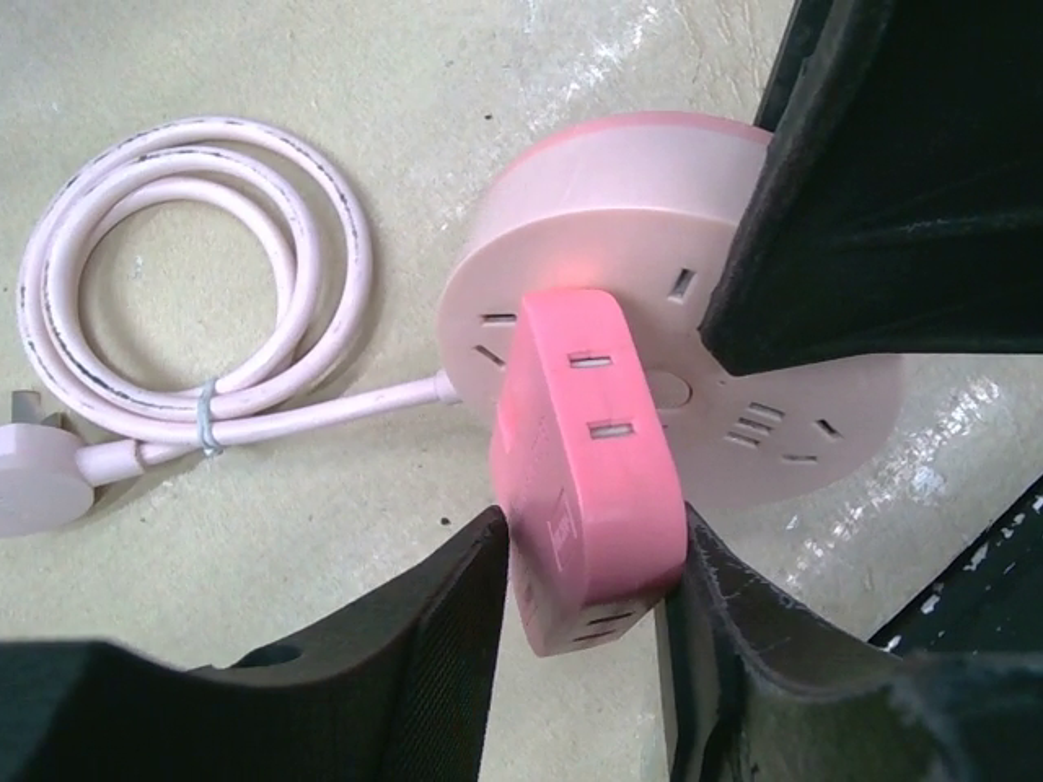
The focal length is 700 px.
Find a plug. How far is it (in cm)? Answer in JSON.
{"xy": [8, 473], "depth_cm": 18.4}
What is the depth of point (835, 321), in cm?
11.1
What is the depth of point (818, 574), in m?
0.216
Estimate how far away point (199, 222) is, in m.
0.219
